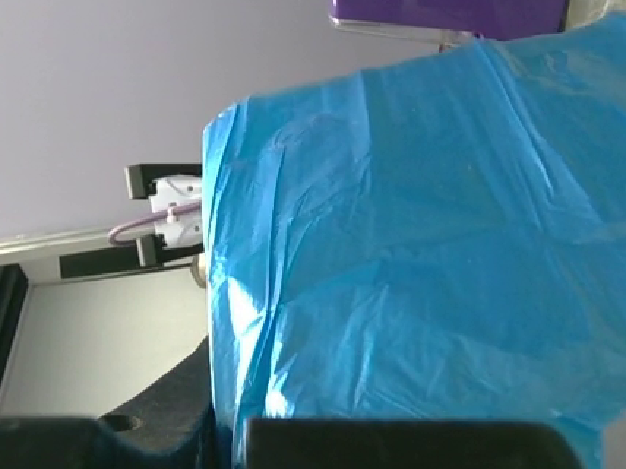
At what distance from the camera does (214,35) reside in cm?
80.0

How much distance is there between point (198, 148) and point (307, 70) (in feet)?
0.71

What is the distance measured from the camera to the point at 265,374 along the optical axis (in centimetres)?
9.1

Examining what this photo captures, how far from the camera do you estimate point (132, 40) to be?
0.79 metres

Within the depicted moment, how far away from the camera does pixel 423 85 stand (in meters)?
0.14

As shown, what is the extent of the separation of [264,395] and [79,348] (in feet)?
9.48

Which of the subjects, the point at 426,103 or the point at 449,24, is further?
the point at 449,24

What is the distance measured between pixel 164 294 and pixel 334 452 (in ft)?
9.78

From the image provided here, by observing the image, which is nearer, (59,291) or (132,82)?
(132,82)

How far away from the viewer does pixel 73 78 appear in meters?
0.81

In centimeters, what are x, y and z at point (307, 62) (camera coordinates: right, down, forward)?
(-0.9, -25.5, 85.0)

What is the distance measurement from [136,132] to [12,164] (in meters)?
0.21

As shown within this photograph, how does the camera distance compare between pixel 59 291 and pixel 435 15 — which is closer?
pixel 435 15

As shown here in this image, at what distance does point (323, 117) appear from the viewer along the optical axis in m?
0.14

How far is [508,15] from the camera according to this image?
0.52m

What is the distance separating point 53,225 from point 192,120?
327 millimetres

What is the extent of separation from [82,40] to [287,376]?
2.660ft

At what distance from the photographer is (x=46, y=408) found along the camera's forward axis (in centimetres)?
248.2

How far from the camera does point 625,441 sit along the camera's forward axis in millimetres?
529

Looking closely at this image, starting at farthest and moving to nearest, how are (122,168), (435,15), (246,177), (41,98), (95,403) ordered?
(95,403), (122,168), (41,98), (435,15), (246,177)

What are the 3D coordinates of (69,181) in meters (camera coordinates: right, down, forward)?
(-0.404, -0.087, 0.927)

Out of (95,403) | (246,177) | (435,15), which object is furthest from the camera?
(95,403)

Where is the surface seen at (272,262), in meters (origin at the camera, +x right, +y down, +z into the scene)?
(-0.008, 0.005, 0.106)
